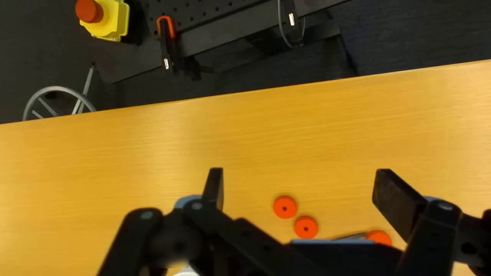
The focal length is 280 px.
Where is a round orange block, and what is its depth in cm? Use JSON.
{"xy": [305, 223], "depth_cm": 44.7}
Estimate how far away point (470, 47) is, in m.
1.189
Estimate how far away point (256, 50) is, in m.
1.380
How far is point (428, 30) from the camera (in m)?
1.216
